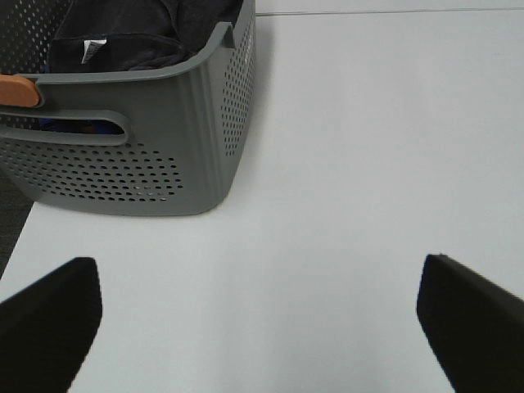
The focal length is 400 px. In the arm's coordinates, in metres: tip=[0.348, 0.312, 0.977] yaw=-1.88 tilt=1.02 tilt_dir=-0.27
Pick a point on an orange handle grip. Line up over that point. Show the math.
Orange handle grip: at (19, 92)
Going straight down, the gripper lands: below the image
Gap right in the image ≈ -0.166 m
Gap up in the image ≈ 0.167 m
Image right, in the arm's axes = (cos(yaw), sin(yaw)) = (cos(-1.88), sin(-1.88)) = (-0.304, -0.953)
Image up, in the arm's axes = (-sin(yaw), cos(yaw)) = (0.953, -0.304)
Move = gap right * image right + gap up * image up = -0.166 * (-0.304, -0.953) + 0.167 * (0.953, -0.304) = (0.210, 0.107) m
Target = tip + move = (0.348, 0.312) + (0.210, 0.107) = (0.558, 0.419) m
Length of the move = sqrt(0.210^2 + 0.107^2) = 0.236 m
Lined up before the move (within 0.02 m)? 0.236 >= 0.02, so no
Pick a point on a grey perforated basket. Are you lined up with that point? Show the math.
Grey perforated basket: at (182, 115)
Going straight down, the gripper lands: below the image
Gap right in the image ≈ -0.062 m
Gap up in the image ≈ 0.179 m
Image right, in the arm's axes = (cos(yaw), sin(yaw)) = (cos(-1.88), sin(-1.88)) = (-0.304, -0.953)
Image up, in the arm's axes = (-sin(yaw), cos(yaw)) = (0.953, -0.304)
Move = gap right * image right + gap up * image up = -0.062 * (-0.304, -0.953) + 0.179 * (0.953, -0.304) = (0.189, 0.005) m
Target = tip + move = (0.348, 0.312) + (0.189, 0.005) = (0.537, 0.317) m
Length of the move = sqrt(0.189^2 + 0.005^2) = 0.189 m
Lined up (within 0.02 m)? 0.189 >= 0.02, so no
